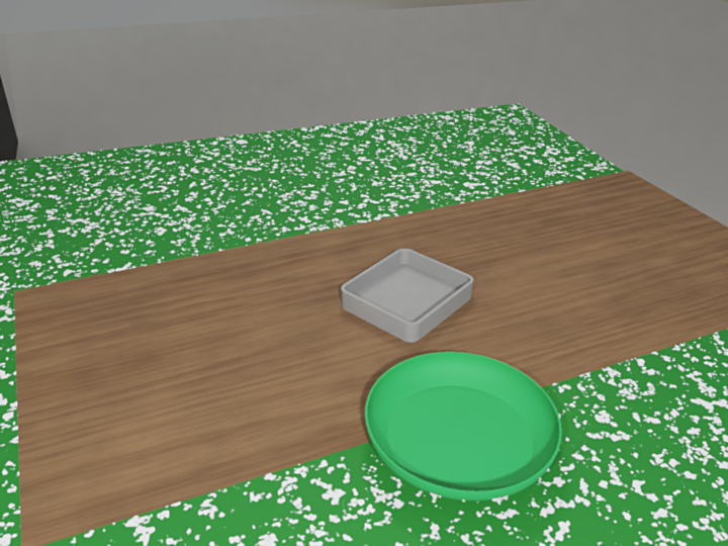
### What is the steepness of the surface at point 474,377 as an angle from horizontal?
40°

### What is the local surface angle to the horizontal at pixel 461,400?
0°

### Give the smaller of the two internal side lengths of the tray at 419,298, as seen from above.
7.4cm

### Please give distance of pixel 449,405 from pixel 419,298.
13.0cm

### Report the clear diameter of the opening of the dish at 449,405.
12.4cm

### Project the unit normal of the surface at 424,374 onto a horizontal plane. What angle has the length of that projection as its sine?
45°

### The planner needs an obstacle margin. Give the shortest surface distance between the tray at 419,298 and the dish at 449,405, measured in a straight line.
4.1cm

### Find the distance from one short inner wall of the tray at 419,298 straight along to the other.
8.6cm

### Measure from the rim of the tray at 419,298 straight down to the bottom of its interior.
1.5cm

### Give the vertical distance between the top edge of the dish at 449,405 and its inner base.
1.9cm

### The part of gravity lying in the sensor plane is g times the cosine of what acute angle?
33°

